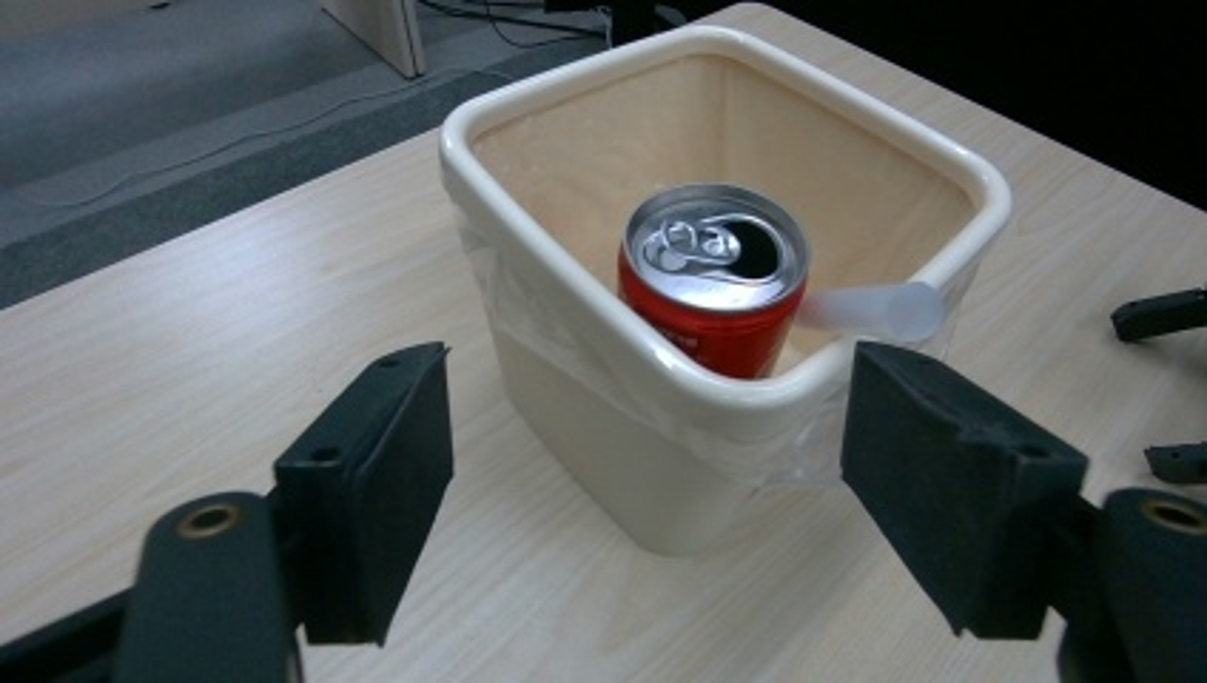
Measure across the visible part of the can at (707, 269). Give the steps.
True size ≈ 5.3 cm
Endpoints: (623, 232), (795, 309)
Size in pixels = √((795 − 623)² + (309 − 232)²) = 188 px
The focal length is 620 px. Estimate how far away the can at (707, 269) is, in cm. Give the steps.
Depth = focal length × true size / size in pixels = 620 × 5.3 / 188 = 17.5 cm
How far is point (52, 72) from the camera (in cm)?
159.0
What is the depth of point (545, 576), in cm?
27.0
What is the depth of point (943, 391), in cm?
8.1
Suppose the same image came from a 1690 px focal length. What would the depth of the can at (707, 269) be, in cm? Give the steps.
Depth = focal length × true size / size in pixels = 1690 × 5.3 / 188 = 47.6 cm
